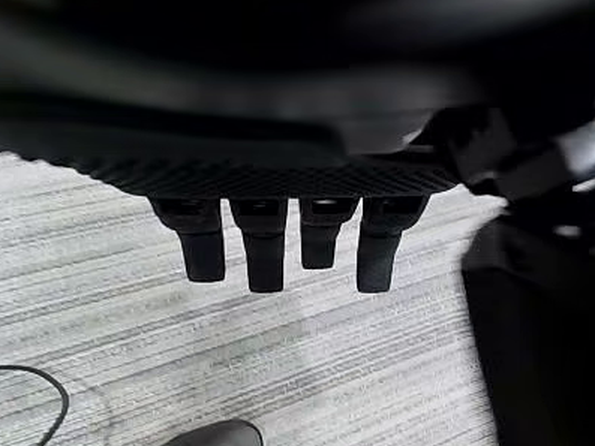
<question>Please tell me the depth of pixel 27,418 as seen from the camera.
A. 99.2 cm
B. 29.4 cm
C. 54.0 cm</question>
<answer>C</answer>
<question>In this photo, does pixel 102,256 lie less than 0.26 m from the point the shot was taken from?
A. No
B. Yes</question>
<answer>A</answer>
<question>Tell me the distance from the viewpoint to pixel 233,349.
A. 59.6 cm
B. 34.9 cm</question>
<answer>A</answer>
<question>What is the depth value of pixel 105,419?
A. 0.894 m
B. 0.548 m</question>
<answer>B</answer>
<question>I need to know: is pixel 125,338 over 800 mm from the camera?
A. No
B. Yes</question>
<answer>A</answer>
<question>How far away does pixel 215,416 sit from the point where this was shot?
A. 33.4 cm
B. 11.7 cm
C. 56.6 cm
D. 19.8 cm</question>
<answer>C</answer>
